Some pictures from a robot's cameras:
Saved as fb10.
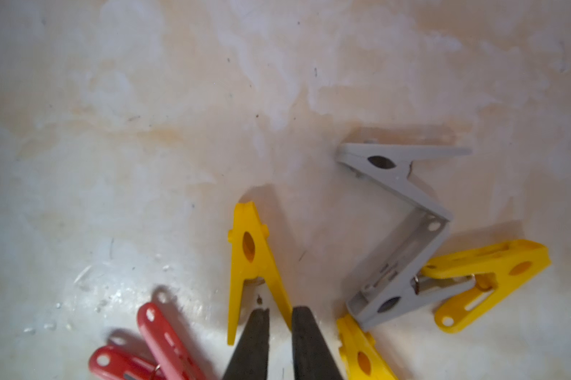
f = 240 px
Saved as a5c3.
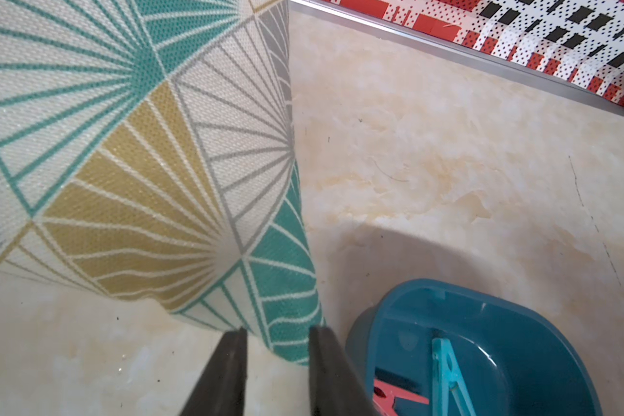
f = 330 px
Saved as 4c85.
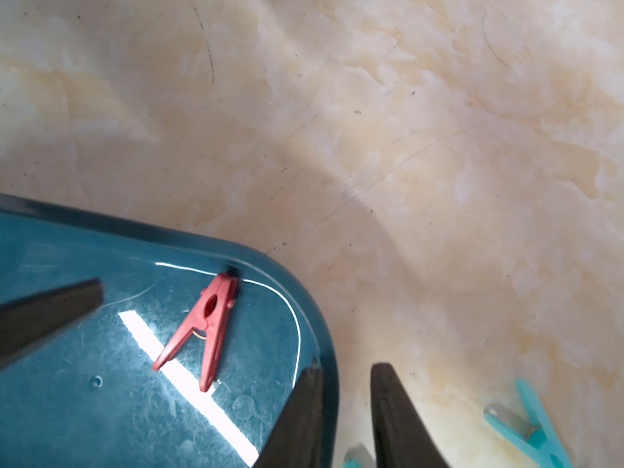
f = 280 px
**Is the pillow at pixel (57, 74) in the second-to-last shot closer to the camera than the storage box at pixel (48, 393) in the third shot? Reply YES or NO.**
YES

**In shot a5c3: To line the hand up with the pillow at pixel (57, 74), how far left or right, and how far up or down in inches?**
3.2 inches left and 2.3 inches up

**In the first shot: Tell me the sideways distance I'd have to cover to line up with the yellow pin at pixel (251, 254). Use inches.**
0.6 inches left

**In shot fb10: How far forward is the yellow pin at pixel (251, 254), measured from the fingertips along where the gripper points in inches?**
About 0.7 inches

